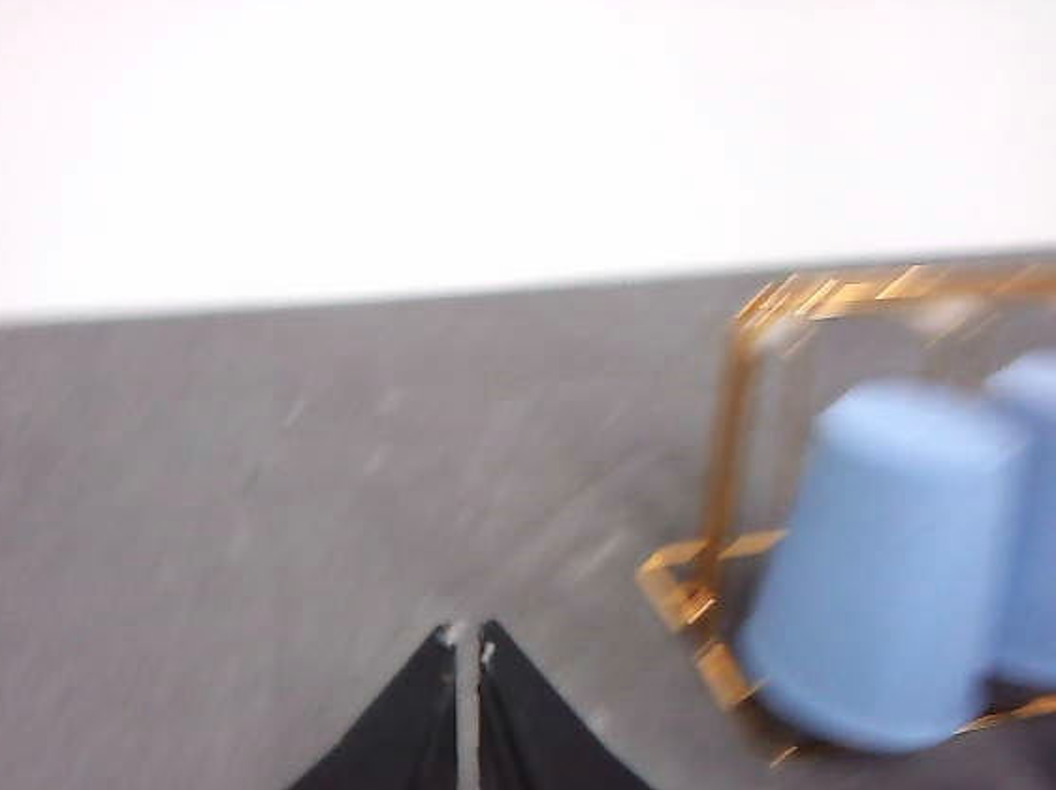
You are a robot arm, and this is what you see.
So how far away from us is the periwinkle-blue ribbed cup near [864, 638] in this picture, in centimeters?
28.4 centimeters, roughly.
